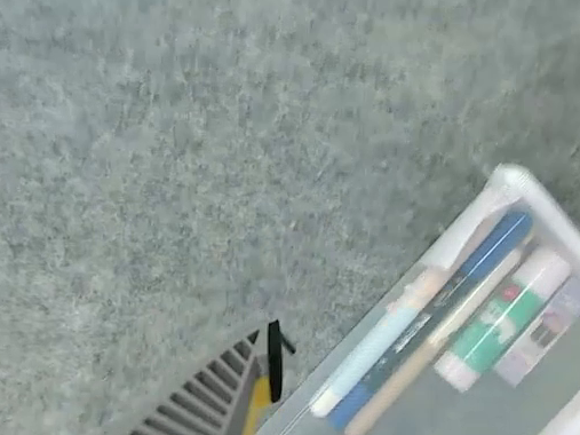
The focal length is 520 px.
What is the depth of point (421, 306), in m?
0.254
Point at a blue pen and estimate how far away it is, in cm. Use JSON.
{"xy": [511, 230], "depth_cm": 25.6}
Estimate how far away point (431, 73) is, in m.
0.247
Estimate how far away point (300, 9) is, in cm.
23.8
